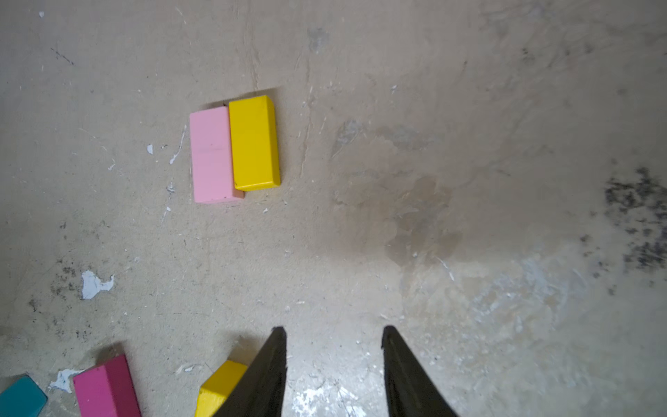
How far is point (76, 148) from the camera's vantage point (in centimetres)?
19.6

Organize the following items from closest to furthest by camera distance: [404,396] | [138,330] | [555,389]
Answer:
1. [404,396]
2. [555,389]
3. [138,330]

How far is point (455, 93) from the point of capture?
15.8 centimetres

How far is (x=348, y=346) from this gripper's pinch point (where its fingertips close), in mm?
75

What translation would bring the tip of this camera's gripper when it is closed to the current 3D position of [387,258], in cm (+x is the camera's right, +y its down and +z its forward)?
(3.7, -1.8, 6.4)

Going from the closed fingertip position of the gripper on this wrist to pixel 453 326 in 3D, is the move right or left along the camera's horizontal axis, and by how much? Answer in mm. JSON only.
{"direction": "right", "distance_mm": 78}

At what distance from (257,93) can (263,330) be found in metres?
0.16

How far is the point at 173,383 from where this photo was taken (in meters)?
0.17

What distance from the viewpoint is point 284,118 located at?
6.83 inches

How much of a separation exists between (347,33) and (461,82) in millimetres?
86

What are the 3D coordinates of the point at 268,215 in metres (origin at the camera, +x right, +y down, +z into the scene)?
(-0.047, 0.006, 0.171)

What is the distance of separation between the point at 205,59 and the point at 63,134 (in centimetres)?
13.7

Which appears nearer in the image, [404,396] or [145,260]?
[404,396]

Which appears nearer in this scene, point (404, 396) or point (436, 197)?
point (404, 396)

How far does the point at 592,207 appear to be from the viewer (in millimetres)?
144

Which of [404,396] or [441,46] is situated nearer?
[404,396]

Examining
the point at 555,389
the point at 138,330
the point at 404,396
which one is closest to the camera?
the point at 404,396

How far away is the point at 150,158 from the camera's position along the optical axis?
18.6 centimetres

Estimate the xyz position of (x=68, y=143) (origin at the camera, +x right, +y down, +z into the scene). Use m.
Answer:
(-0.221, -0.050, 0.197)

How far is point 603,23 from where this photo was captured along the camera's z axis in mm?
149

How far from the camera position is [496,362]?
0.480ft

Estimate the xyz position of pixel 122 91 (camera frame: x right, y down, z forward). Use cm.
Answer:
(-17.3, -8.9, 19.3)

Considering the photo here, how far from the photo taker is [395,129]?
162mm

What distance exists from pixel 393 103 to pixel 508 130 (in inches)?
2.97

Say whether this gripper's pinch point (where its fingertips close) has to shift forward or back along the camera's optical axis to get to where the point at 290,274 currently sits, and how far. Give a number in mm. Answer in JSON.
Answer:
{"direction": "forward", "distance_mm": 72}

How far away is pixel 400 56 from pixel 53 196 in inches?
11.66

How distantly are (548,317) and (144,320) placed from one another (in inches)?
10.95
